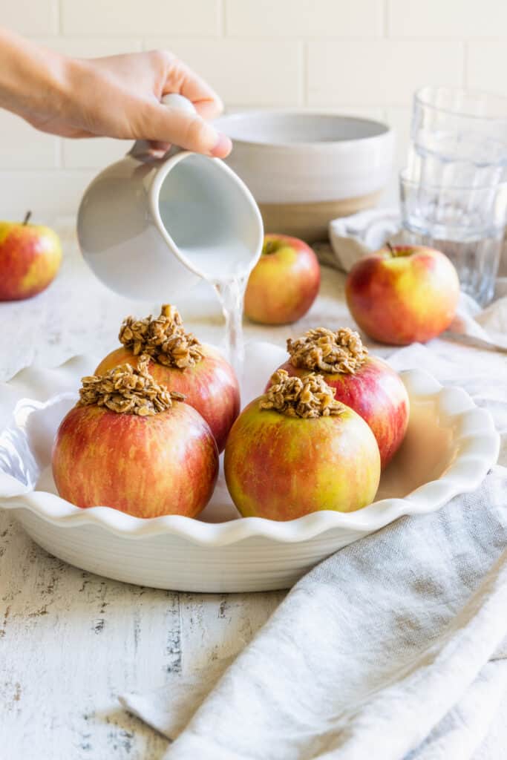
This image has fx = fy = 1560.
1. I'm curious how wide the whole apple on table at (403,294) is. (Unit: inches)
3.1 in
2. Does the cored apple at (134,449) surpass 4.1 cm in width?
Yes
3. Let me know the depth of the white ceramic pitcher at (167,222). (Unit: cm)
101.2 cm
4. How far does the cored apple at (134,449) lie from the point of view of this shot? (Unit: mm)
794 mm
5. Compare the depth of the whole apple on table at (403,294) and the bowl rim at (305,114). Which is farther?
The bowl rim
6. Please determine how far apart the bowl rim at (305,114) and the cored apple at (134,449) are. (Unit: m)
0.627 m
